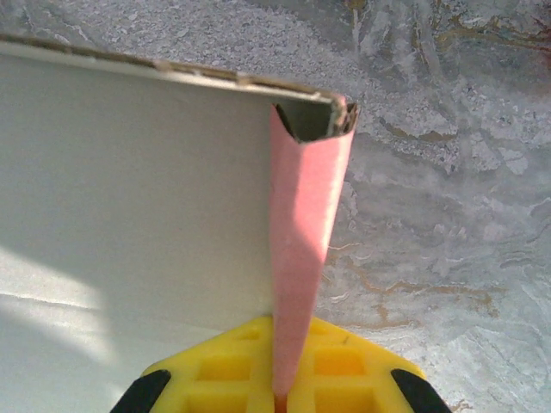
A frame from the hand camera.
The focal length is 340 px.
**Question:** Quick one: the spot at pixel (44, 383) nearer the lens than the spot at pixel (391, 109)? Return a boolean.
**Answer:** True

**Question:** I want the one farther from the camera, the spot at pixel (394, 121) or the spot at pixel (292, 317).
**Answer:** spot at pixel (394, 121)

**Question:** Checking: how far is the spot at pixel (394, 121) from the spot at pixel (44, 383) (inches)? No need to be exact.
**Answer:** 7

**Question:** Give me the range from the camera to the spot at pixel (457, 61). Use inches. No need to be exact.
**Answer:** 7

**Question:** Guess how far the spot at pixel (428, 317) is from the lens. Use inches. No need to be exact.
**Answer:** 6

